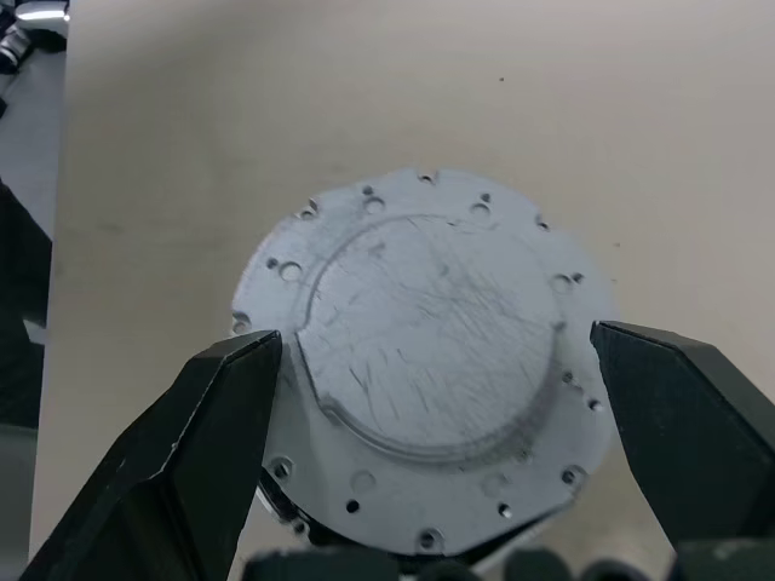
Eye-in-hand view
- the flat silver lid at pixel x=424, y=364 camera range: 9.8 cm
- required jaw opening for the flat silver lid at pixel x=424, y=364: 6.6 cm
